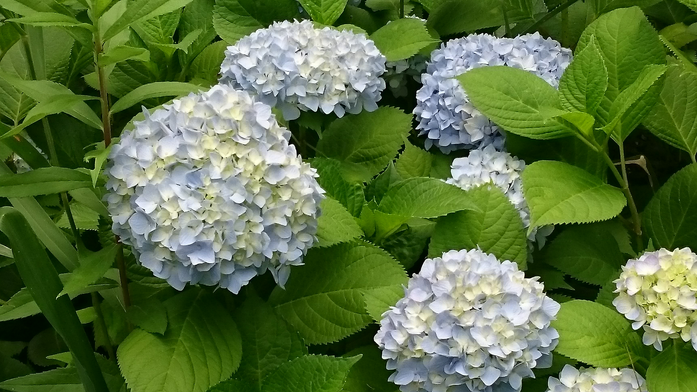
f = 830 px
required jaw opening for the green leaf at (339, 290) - 8 cm.
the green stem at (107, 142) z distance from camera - 66 cm.
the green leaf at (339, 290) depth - 72 cm.
